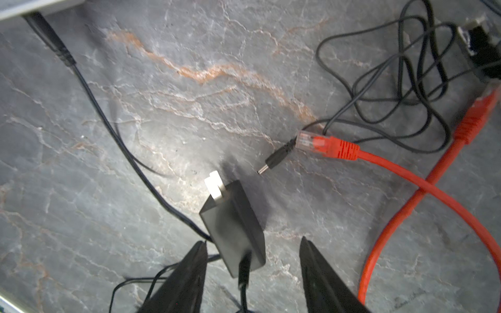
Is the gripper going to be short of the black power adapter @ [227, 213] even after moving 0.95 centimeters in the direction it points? Yes.
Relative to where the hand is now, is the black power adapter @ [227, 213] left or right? Left.
